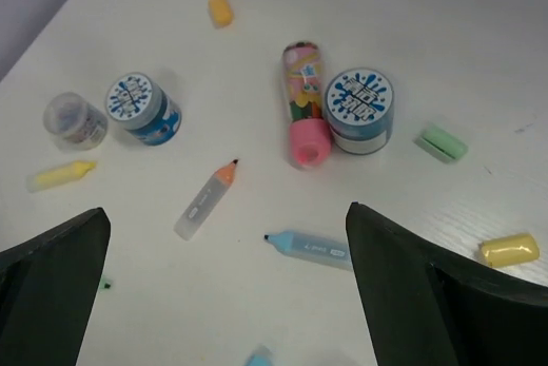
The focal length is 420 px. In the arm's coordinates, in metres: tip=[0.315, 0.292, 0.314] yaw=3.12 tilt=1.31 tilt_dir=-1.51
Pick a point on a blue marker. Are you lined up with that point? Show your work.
Blue marker: at (306, 247)
Spot straight below the gripper: (326, 298)
Gap right in the image ≈ -0.014 m
Gap up in the image ≈ 0.048 m
Image right, in the arm's axes = (cos(yaw), sin(yaw)) = (cos(3.12), sin(3.12)) = (-1.000, 0.022)
Image up, in the arm's axes = (-sin(yaw), cos(yaw)) = (-0.022, -1.000)
Move = gap right * image right + gap up * image up = -0.014 * (-1.000, 0.022) + 0.048 * (-0.022, -1.000) = (0.013, -0.048) m
Target = tip + move = (0.315, 0.292) + (0.013, -0.048) = (0.328, 0.244) m
Length of the move = sqrt(0.013^2 + (-0.048)^2) = 0.050 m
Lined up (within 0.02 m)? 0.050 >= 0.02, so no
